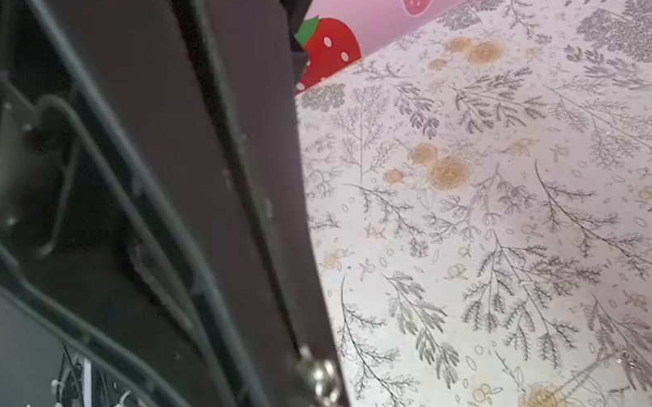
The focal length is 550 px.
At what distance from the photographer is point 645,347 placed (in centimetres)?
37.8

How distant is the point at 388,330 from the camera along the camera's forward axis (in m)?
0.449

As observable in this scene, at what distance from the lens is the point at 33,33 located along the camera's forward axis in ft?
0.246

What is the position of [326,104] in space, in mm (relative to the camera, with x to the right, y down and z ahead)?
(-1, -117, 679)

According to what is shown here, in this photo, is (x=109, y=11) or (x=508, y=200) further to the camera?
(x=508, y=200)

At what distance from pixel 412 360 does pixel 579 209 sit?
18.2cm

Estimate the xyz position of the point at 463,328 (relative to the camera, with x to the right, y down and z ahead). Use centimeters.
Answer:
(10.4, 8.8, 43.0)

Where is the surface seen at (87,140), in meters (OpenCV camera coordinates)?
(-0.035, -0.009, 0.078)

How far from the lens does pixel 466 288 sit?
1.479 ft

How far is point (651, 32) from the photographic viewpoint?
571 mm

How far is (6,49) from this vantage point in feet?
0.251

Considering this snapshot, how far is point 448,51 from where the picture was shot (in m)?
0.666

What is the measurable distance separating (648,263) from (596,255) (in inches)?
1.33

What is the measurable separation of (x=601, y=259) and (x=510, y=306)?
77 millimetres

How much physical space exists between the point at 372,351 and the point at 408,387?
41mm

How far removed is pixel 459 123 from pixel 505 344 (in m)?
0.239

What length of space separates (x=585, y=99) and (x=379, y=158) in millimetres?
206

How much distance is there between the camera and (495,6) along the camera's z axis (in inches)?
27.34

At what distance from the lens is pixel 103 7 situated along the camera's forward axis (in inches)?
2.98
